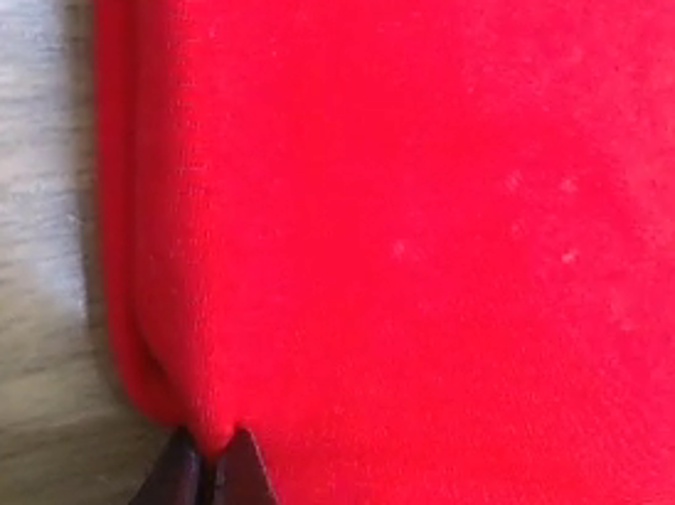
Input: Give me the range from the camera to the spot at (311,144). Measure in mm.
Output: 140 mm.
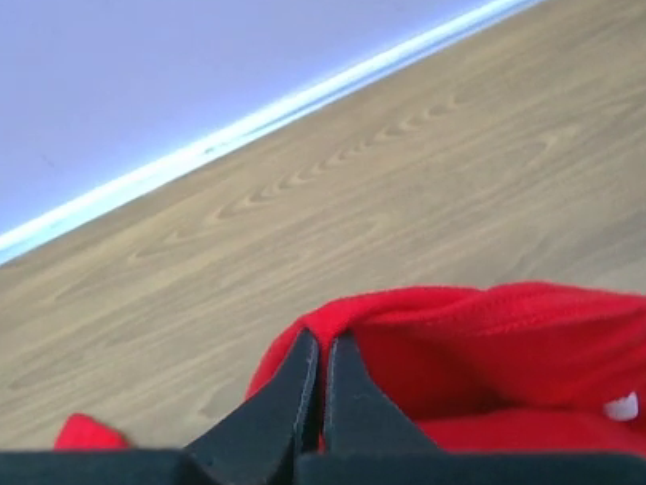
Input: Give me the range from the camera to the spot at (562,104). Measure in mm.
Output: 505 mm.
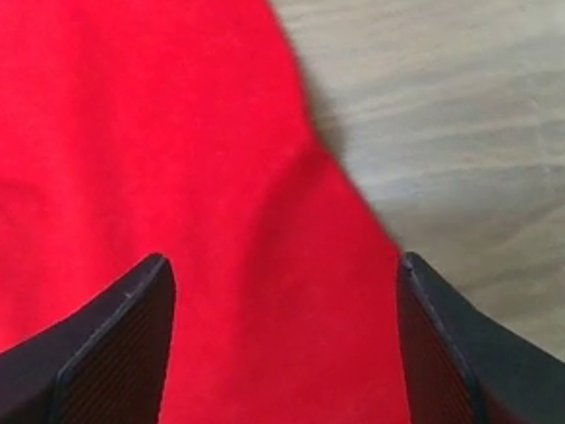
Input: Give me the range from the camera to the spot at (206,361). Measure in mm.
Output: 223 mm.
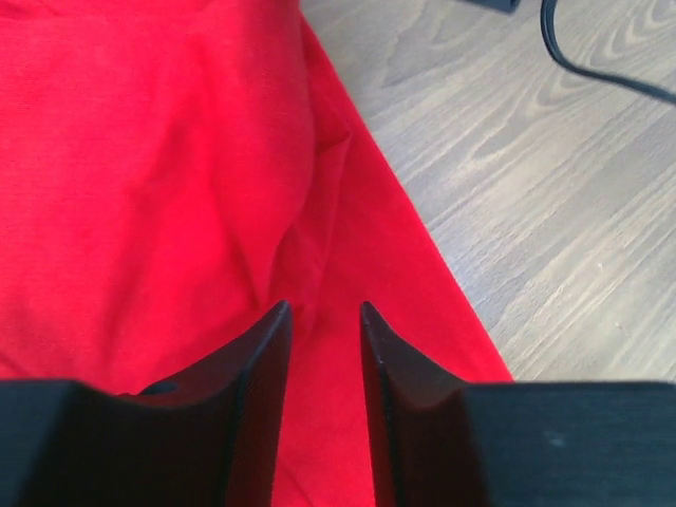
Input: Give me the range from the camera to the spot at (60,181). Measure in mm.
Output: 160 mm.
